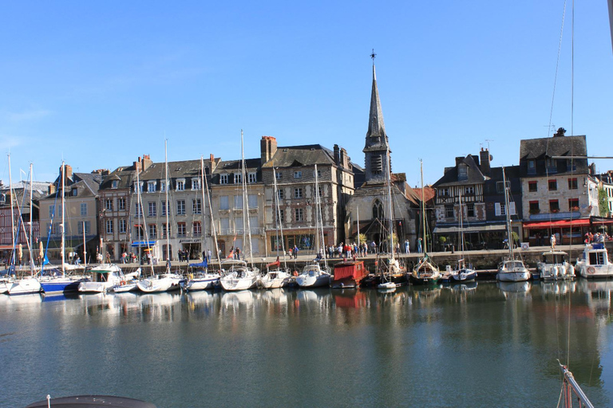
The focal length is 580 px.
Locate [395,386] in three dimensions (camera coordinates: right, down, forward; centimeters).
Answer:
(279, 575, 1806)

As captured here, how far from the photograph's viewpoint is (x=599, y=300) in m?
31.4

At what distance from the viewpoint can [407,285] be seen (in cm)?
4334

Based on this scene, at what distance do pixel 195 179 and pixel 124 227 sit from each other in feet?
31.8

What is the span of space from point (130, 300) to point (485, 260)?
27.8 m

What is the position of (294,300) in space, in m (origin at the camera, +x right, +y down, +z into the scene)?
(-0.81, 6.36, 37.72)

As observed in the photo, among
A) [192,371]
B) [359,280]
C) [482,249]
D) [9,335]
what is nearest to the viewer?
[192,371]

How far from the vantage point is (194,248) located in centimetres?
5934

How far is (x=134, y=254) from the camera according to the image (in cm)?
5881

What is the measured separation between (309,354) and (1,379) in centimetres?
1113

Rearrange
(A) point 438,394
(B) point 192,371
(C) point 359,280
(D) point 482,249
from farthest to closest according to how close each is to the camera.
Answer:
1. (D) point 482,249
2. (C) point 359,280
3. (B) point 192,371
4. (A) point 438,394

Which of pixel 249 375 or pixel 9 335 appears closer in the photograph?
pixel 249 375

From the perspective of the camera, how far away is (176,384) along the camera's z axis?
19203 millimetres

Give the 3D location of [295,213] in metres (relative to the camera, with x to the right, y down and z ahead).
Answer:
(-1.06, 0.98, 56.50)

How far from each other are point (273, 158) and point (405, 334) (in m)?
35.2

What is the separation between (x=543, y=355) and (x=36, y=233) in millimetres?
61596

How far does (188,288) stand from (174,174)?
757 inches

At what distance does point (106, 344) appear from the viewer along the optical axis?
25.8 metres

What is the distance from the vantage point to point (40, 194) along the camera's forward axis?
7469cm

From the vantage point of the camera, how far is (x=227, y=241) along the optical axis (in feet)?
191

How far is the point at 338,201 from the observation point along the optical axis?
188ft

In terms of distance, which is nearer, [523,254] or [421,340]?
[421,340]

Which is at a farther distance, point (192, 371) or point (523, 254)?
point (523, 254)
